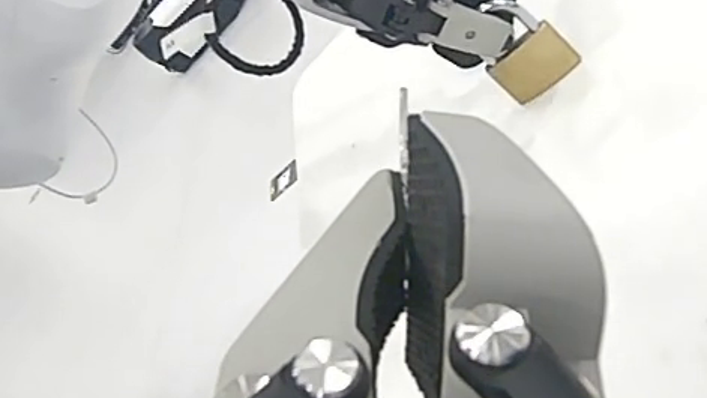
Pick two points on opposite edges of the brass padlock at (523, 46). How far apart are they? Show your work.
True size ~ 4.3 cm
Opposite edges: (492, 78), (547, 22)
Apparent size = sqrt((547 - 492)**2 + (78 - 22)**2) = 78 px
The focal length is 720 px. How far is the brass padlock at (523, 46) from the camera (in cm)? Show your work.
Distance from the camera = focal length * true size / apparent size = 720 * 4.3 / 78 = 39.7 cm
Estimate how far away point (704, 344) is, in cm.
25.2
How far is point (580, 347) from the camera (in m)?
0.098
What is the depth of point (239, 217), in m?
2.564
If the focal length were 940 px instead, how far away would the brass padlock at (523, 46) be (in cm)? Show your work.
Distance from the camera = focal length * true size / apparent size = 940 * 4.3 / 78 = 51.8 cm
